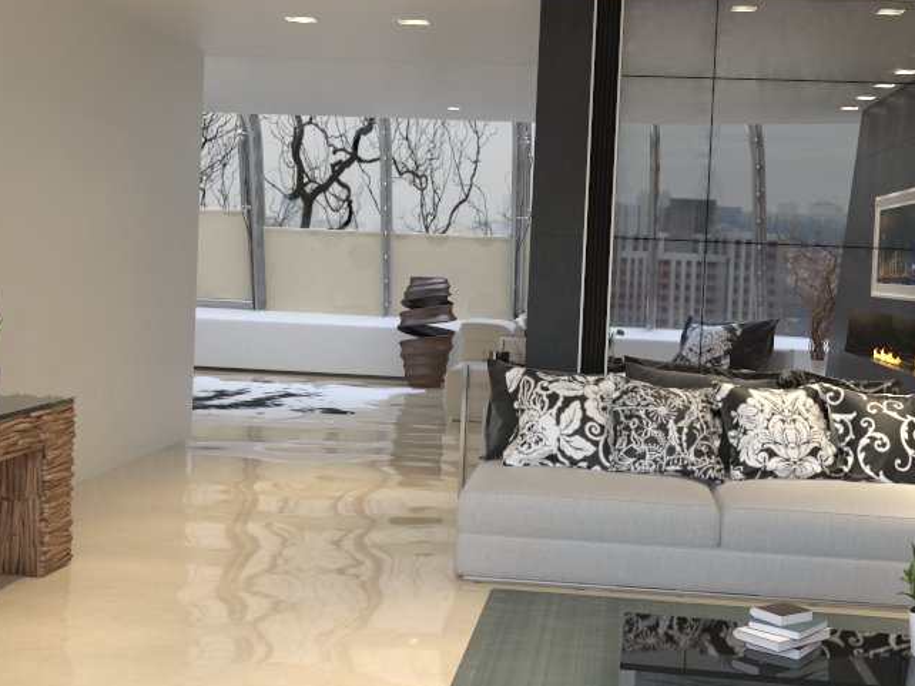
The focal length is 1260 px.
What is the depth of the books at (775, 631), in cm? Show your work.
Edge pixels: (732, 633), (829, 632)
Real size ≈ 32.3 cm
Apparent size = √((829 − 732)² + (633 − 632)²) = 97 px
Depth = focal length × real size ÷ apparent size = 1260 × 32.3 ÷ 97 = 419.6 cm
